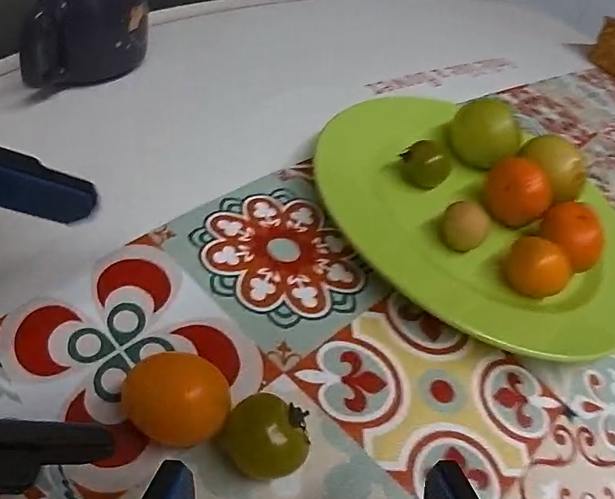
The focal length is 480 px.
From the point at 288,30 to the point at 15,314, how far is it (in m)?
0.374

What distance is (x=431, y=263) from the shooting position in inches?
8.90

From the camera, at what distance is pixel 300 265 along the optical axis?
22.4 centimetres

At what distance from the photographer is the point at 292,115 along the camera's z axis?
1.049ft

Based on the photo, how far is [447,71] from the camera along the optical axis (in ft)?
1.457

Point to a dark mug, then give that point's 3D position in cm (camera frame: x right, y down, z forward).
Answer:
[89, 22], at (-14.7, -16.4, 28.3)

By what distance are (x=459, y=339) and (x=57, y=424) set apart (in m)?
0.171

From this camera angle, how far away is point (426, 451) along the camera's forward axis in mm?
168

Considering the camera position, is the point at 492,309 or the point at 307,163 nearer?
the point at 492,309

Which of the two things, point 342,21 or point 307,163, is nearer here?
point 307,163

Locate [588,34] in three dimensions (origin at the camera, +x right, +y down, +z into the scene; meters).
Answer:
(1.036, -0.870, 1.471)

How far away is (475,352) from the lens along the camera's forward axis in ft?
0.673

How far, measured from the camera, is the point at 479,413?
0.602 ft

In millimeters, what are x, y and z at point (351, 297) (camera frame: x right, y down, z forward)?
(20, 22, 215)

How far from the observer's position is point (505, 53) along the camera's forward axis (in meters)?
0.552

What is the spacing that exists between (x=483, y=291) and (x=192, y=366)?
0.145 m

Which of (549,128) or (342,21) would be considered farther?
(342,21)

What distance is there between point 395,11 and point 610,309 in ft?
1.625
